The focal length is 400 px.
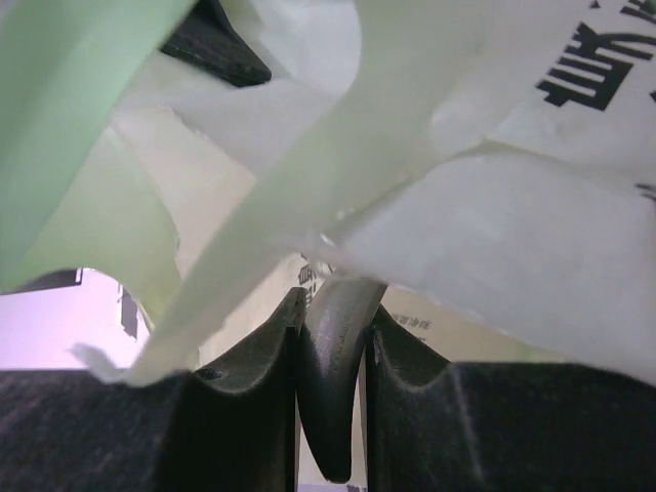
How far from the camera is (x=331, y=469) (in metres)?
0.098

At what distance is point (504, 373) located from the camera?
0.034 meters

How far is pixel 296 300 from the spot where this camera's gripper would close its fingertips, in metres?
0.024

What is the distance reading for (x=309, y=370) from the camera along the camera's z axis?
0.102 m

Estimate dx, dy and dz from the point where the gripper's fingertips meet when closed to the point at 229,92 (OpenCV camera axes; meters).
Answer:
(-0.027, -0.058, -0.042)

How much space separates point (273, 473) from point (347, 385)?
0.029 m

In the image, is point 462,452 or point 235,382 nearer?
point 462,452

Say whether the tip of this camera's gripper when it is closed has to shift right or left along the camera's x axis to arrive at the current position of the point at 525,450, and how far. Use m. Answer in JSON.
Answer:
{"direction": "right", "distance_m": 0.016}

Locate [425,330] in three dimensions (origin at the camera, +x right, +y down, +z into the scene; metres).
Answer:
(0.040, 0.035, 0.179)

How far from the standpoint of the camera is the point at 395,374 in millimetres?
71

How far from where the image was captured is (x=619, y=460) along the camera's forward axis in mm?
30

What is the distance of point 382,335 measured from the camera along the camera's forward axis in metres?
0.097

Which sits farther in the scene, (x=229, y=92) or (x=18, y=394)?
(x=229, y=92)

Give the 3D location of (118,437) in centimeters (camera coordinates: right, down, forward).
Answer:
(-1.7, 1.5, 3.1)

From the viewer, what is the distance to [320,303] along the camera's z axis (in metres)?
0.109

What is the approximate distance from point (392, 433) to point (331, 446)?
36 mm

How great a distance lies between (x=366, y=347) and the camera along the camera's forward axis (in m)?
0.112

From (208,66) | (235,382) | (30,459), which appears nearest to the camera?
(30,459)

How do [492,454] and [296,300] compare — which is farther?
[296,300]

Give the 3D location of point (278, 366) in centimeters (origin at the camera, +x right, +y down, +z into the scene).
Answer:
(-1.2, 2.4, 8.2)

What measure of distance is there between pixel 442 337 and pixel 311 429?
91 millimetres

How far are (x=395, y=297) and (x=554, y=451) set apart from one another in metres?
0.164

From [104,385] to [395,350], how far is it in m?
0.064

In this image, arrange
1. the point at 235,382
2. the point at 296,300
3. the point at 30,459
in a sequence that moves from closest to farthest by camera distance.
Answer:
the point at 30,459, the point at 235,382, the point at 296,300

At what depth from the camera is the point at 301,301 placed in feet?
0.425

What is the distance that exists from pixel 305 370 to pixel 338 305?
0.018m
